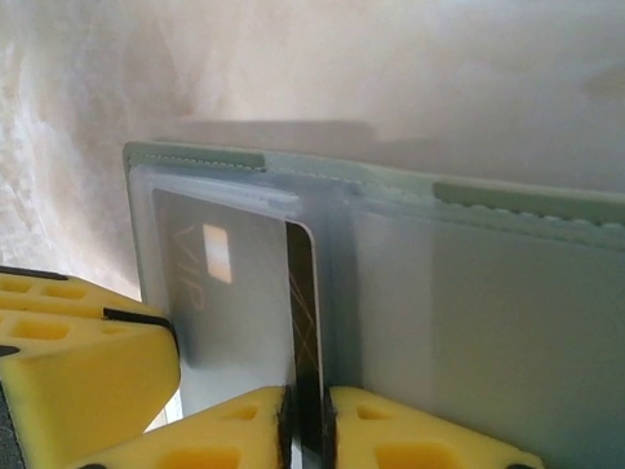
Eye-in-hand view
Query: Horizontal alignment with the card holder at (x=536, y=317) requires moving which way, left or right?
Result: Right!
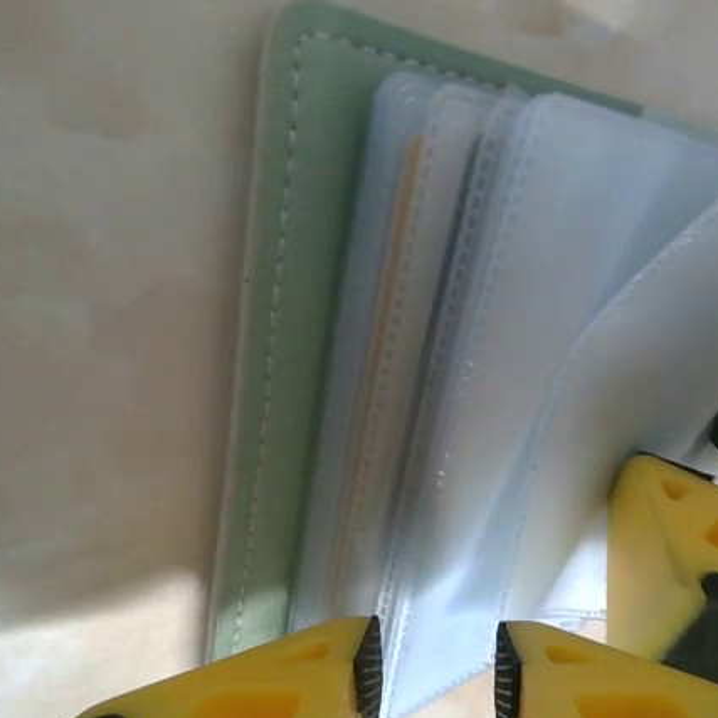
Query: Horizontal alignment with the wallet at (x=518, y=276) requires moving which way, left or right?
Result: Right!
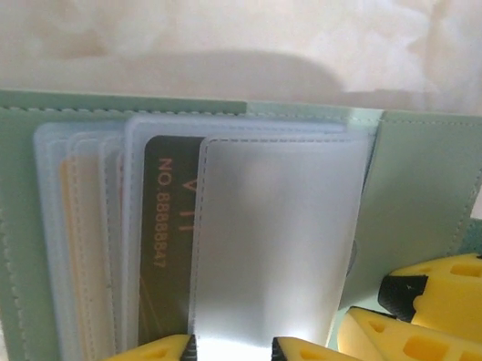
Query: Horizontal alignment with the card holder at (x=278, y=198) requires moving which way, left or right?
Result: Right!
